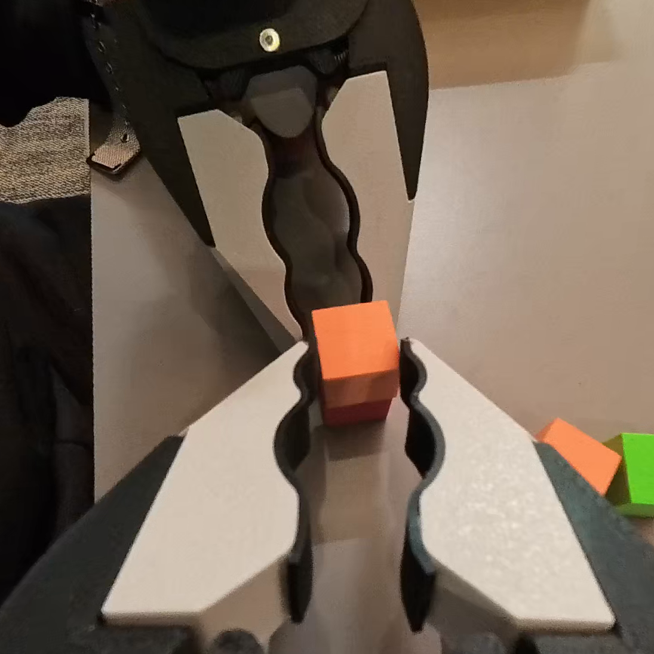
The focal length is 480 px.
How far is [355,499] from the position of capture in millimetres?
176

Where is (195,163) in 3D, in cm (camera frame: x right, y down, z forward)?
(-4.2, -5.1, 16.9)

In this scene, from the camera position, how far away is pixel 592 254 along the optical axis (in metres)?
0.23

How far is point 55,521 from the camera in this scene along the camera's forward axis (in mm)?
223

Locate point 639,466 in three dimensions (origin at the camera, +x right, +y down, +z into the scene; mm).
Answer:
(109, 49, 154)

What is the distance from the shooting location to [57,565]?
6.9 cm

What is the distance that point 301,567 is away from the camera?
2.71 inches

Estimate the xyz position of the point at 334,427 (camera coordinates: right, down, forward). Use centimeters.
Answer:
(0.4, 4.2, 19.1)

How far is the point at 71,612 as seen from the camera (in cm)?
6.2

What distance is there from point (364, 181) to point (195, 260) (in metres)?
0.10

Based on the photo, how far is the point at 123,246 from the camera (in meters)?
0.24

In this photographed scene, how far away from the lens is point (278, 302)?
18.1 cm

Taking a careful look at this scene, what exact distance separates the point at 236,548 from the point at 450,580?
0.104 feet

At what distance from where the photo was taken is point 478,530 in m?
0.07
